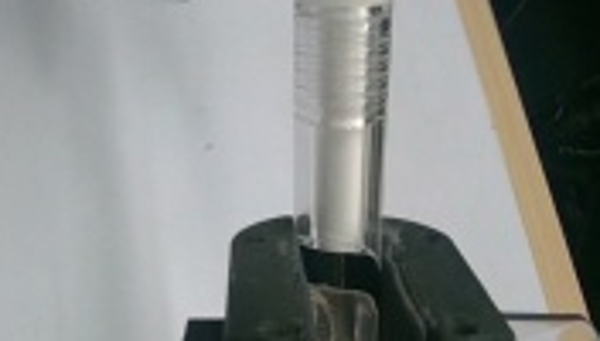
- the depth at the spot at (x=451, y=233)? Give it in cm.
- 36.4 cm
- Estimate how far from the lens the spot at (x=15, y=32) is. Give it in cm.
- 23.5 cm
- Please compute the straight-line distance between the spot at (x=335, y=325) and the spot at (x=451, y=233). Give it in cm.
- 28.0 cm
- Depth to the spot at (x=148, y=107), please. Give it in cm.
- 26.0 cm
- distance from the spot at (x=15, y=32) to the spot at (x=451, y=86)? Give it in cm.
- 26.4 cm
